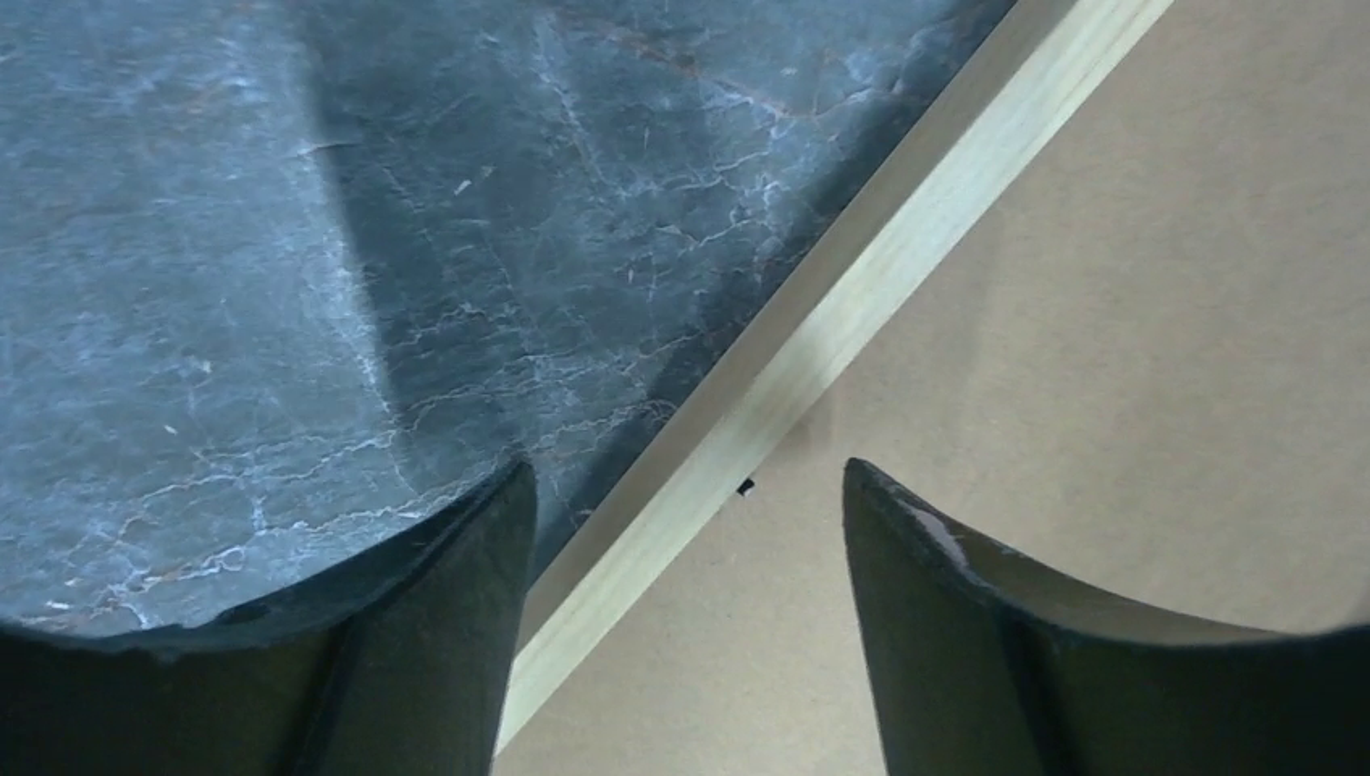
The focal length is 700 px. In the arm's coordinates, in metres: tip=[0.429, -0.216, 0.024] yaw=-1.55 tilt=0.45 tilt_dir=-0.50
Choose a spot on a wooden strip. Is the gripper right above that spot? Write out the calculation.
Wooden strip: pixel (1059, 44)
Spot straight below the gripper: (687, 477)
Gap right in the image ≈ 0.067 m
Gap up in the image ≈ 0.083 m
Image right, in the arm's axes = (cos(yaw), sin(yaw)) = (cos(-1.55), sin(-1.55)) = (0.021, -1.000)
Image up, in the arm's axes = (-sin(yaw), cos(yaw)) = (1.000, 0.021)
Move = gap right · image right + gap up · image up = 0.067 · (0.021, -1.000) + 0.083 · (1.000, 0.021) = (0.084, -0.065) m
Target = tip + move = (0.429, -0.216) + (0.084, -0.065) = (0.513, -0.281) m
Distance to move = √(0.084² + (-0.065)²) = 0.106 m
Lined up (within 0.02 m)? 0.106 ≥ 0.02, so no
